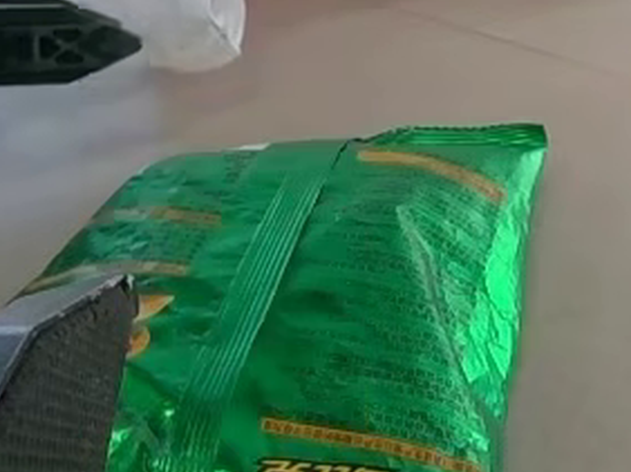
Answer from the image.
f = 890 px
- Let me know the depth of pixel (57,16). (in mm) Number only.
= 331
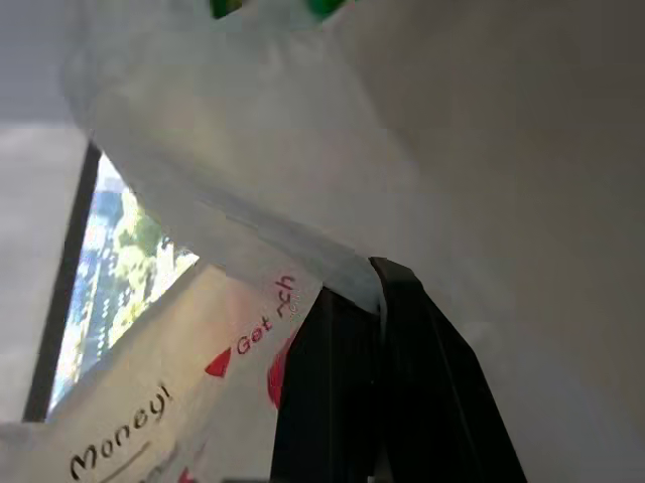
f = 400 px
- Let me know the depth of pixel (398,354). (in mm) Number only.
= 65
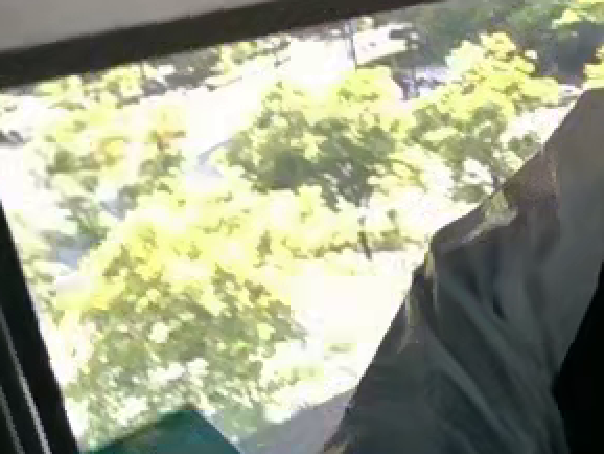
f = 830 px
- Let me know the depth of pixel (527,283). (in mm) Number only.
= 71
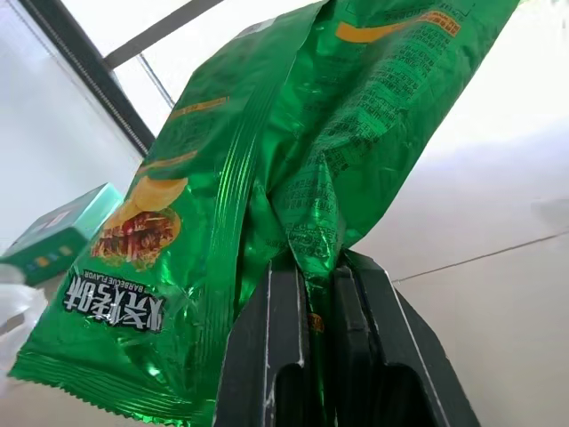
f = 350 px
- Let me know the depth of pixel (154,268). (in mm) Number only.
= 112
